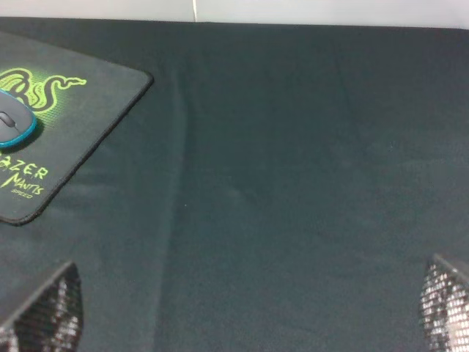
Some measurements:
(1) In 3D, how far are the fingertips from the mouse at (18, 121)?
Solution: 438 millimeters.
